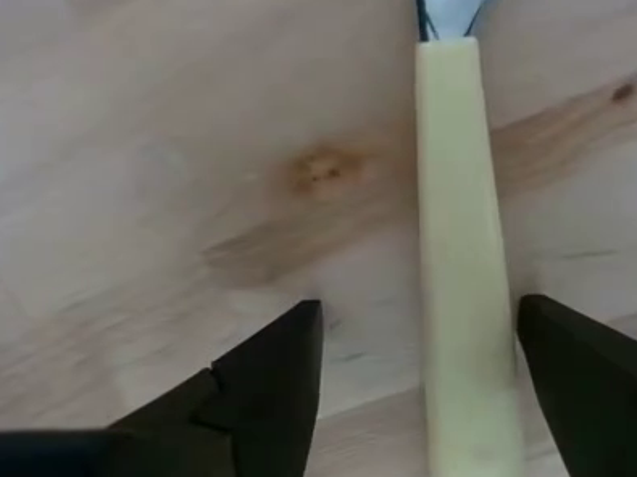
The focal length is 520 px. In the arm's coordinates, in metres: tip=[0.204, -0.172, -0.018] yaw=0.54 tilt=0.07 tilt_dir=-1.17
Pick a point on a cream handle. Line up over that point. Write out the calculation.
Cream handle: pixel (476, 463)
Spot straight below the gripper: (420, 315)
Offset right in the image ≈ 0.010 m
Offset up in the image ≈ -0.025 m
Image right, in the arm's axes = (cos(yaw), sin(yaw)) = (cos(0.54), sin(0.54)) = (0.858, 0.514)
Image up, in the arm's axes = (-sin(yaw), cos(yaw)) = (-0.514, 0.858)
Move = offset right · image right + offset up · image up = 0.010 · (0.858, 0.514) + (-0.025) · (-0.514, 0.858) = (0.021, -0.016) m
Target = tip + move = (0.204, -0.172) + (0.021, -0.016) = (0.225, -0.188) m
Length of the move = √(0.021² + (-0.016)²) = 0.026 m
Lined up to begin with (within 0.02 m)? 0.026 ≥ 0.02, so no
